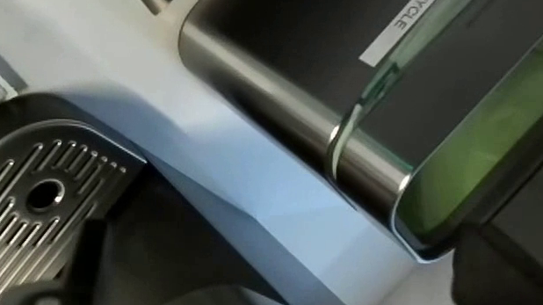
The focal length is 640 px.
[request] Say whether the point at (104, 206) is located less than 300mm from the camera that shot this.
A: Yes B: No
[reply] B
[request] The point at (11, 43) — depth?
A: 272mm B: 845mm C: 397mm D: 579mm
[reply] C
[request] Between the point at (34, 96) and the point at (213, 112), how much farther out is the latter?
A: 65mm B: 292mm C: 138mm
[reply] C
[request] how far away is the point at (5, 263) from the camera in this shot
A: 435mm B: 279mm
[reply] A
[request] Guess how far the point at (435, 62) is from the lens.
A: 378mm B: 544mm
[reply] A
